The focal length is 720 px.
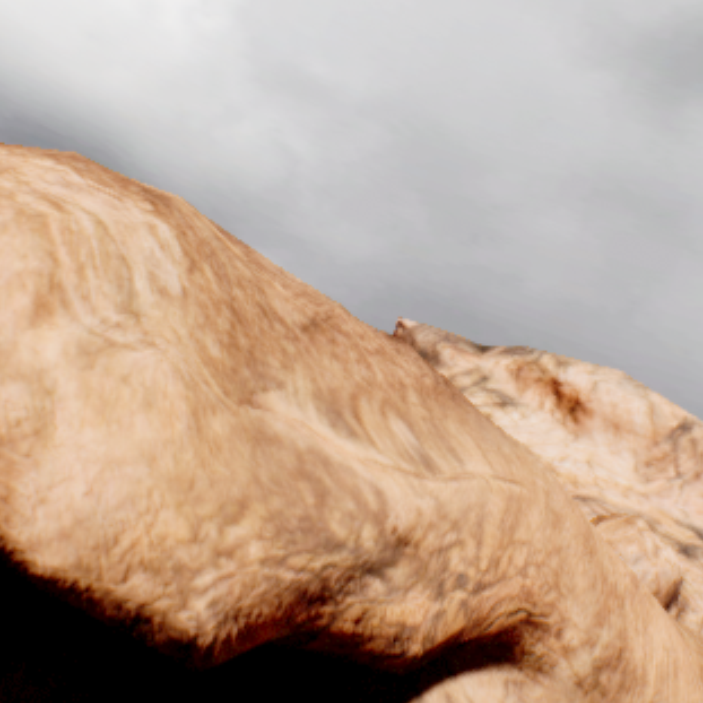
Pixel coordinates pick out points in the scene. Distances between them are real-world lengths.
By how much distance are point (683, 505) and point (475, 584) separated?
22591mm

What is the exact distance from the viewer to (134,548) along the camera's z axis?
193 inches

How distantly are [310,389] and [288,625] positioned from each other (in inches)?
79.3

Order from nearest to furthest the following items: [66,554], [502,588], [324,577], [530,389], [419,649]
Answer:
1. [66,554]
2. [324,577]
3. [419,649]
4. [502,588]
5. [530,389]

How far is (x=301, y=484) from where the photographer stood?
566 cm

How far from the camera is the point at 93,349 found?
17.0 feet

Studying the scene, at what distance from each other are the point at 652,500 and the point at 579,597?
19927 mm

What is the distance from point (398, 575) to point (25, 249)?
11.9 feet

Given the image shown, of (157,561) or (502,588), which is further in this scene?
(502,588)

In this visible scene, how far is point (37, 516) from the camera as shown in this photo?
4.77 metres

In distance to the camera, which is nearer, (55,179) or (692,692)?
(55,179)

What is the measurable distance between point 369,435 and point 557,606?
2.82m

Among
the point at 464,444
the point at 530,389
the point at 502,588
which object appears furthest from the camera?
the point at 530,389

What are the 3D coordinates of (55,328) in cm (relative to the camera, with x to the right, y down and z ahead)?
(-192, -20, 518)

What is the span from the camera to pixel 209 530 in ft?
16.6

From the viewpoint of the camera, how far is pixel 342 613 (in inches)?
229

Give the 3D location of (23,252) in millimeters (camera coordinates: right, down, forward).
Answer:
(-2200, -728, 5257)

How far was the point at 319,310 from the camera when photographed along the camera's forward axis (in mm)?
7755

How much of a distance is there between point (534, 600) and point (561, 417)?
82.2 feet

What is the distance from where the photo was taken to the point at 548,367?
3210 centimetres

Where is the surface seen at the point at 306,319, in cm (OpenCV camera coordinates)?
(-40, -36, 736)

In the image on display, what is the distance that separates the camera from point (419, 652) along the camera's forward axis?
6070mm

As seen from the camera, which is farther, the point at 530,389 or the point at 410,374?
the point at 530,389
